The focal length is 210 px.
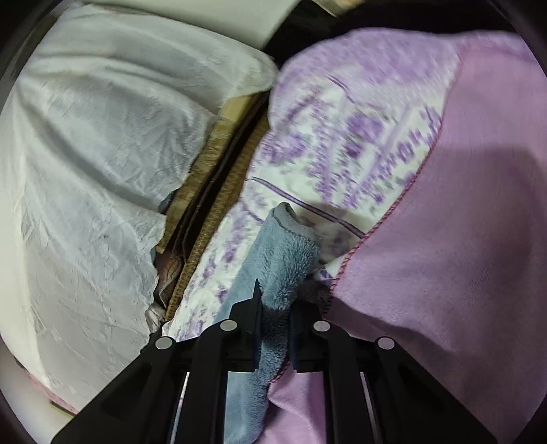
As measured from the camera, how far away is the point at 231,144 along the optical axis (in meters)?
0.414

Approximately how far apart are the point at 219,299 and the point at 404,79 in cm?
24.8

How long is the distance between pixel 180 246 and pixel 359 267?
0.461 meters

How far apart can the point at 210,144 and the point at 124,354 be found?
2.547 ft

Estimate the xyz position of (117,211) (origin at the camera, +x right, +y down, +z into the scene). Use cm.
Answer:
(-33.6, -4.4, 35.5)

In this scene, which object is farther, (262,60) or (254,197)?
(262,60)

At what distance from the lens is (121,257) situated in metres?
0.413

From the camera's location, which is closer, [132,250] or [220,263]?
[220,263]

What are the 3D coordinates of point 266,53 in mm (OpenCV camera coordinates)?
(-20, -404, 346)

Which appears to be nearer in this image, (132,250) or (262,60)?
(262,60)

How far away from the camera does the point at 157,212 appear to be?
1.279 ft

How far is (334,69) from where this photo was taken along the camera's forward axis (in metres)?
0.156

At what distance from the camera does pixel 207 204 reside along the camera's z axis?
1.459 ft

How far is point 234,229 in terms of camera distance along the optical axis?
0.742 ft

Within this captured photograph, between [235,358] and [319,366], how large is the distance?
3.0cm

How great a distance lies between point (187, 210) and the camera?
1.437ft

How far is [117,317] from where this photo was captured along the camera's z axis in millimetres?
482

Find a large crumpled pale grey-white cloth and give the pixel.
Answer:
(85, 171)
